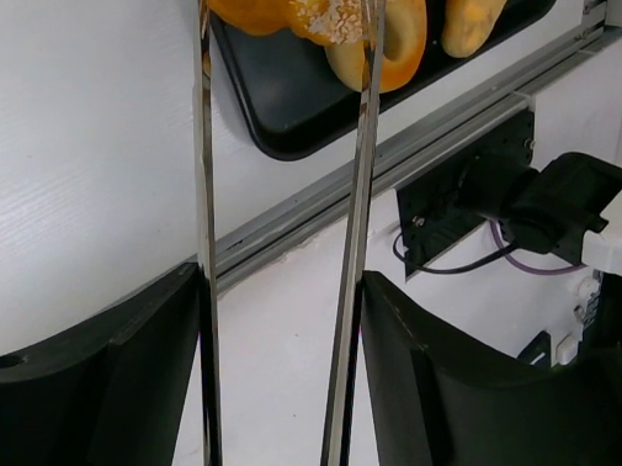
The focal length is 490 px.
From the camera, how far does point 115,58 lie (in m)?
0.27

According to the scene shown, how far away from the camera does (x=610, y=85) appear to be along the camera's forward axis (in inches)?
23.61

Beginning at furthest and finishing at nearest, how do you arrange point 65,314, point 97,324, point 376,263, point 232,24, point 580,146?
point 580,146
point 376,263
point 65,314
point 232,24
point 97,324

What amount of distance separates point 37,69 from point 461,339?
0.26 metres

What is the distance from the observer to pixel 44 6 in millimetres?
244

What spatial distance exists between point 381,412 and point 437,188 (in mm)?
400

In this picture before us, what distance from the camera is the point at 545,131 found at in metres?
0.56

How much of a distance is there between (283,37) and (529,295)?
57.9 centimetres

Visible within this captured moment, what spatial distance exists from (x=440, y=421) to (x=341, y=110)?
335mm

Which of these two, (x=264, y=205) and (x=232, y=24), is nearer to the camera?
(x=232, y=24)

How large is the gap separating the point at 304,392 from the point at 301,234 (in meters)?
0.19

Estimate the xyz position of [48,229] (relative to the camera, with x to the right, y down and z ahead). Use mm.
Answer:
(-163, -2, 294)

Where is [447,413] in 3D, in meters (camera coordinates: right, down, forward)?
(0.018, 0.023, 0.063)

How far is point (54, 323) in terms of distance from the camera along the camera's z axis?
324mm

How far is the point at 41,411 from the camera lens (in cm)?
5.8

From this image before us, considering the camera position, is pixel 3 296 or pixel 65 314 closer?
pixel 3 296

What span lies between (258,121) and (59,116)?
126mm

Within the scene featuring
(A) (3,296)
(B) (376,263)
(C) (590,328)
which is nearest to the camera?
(A) (3,296)

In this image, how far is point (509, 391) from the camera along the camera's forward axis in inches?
1.77

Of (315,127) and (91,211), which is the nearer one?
(91,211)

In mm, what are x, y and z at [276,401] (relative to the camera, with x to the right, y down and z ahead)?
(-35, 170, 491)

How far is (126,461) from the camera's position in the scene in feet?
0.29

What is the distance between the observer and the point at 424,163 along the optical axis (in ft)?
1.52
